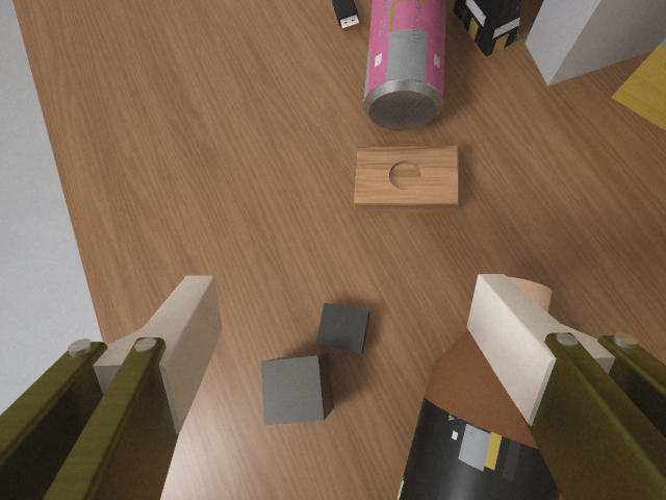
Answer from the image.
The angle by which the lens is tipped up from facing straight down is 17 deg.
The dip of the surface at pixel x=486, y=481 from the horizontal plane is 8 deg.
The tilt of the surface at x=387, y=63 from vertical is 66 deg.
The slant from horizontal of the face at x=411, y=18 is 6 deg.
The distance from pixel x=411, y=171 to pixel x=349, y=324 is 112 mm.
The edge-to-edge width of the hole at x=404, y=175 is 21 mm.
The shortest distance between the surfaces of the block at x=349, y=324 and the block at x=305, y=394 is 5 mm.
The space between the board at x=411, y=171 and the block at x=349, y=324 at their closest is 69 mm.
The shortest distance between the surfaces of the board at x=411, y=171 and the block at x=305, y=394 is 101 mm.
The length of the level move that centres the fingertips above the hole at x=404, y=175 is 97 mm.
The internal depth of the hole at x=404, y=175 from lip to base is 4 mm.
